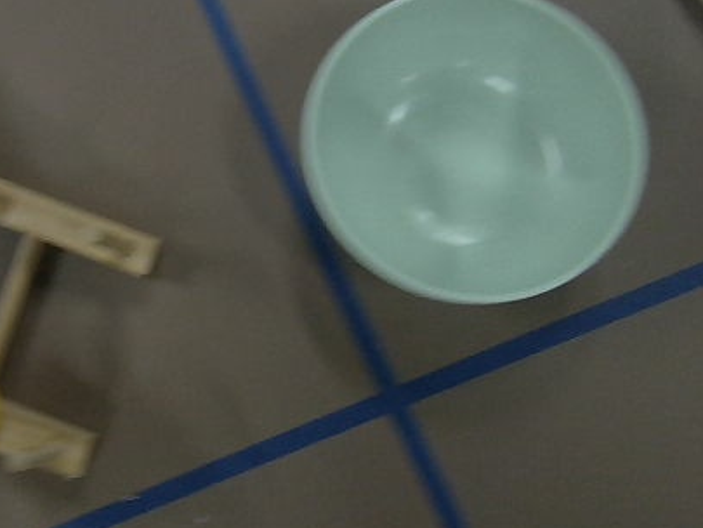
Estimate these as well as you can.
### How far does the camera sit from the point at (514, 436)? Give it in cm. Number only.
38.4

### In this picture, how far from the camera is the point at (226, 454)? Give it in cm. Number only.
39.0

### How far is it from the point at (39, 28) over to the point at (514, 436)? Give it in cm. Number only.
31.9

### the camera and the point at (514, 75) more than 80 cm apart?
no

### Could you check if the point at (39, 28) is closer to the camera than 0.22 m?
no

